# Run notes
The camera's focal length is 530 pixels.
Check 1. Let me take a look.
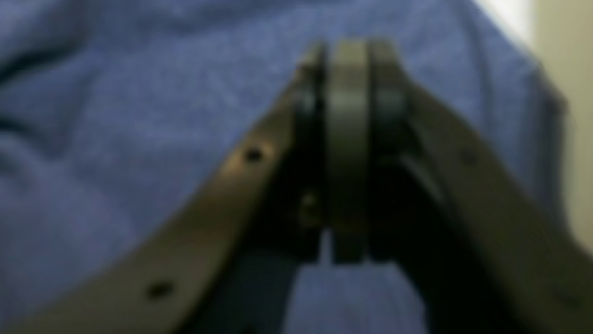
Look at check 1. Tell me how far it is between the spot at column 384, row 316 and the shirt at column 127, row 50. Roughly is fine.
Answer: The real-world distance between the spot at column 384, row 316 and the shirt at column 127, row 50 is approximately 202 mm.
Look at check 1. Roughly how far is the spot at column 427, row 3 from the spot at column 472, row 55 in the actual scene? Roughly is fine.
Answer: The estimated distance from the spot at column 472, row 55 to the spot at column 427, row 3 is 41 mm.
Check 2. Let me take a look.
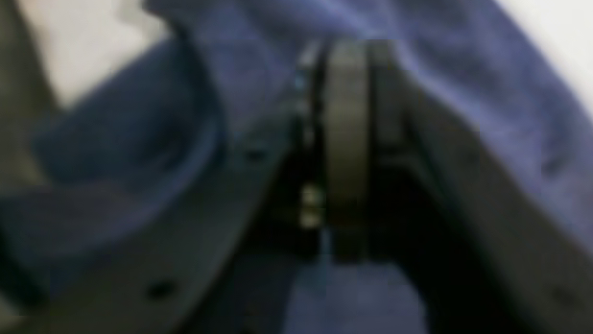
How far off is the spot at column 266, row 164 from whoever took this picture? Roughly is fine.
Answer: From where the picture was taken, the spot at column 266, row 164 is about 84 mm away.
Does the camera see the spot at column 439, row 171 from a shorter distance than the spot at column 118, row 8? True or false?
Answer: True.
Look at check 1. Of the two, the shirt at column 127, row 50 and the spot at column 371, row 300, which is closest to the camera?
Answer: Of the shirt at column 127, row 50 and the spot at column 371, row 300, the camera is closer to the spot at column 371, row 300.
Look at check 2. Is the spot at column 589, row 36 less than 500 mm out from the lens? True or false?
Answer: True.
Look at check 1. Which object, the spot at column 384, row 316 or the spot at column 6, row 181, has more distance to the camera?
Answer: Between the spot at column 384, row 316 and the spot at column 6, row 181, the object deeper in the scene is the spot at column 6, row 181.
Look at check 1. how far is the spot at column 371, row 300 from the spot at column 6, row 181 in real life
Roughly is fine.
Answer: The actual distance between the spot at column 6, row 181 and the spot at column 371, row 300 is close to 201 mm.
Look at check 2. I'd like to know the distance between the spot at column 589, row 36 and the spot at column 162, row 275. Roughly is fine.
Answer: The distance from the spot at column 589, row 36 to the spot at column 162, row 275 is 211 mm.
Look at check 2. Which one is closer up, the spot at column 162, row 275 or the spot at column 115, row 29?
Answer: Between the spot at column 115, row 29 and the spot at column 162, row 275, the nearer to the camera turns out to be the spot at column 162, row 275.
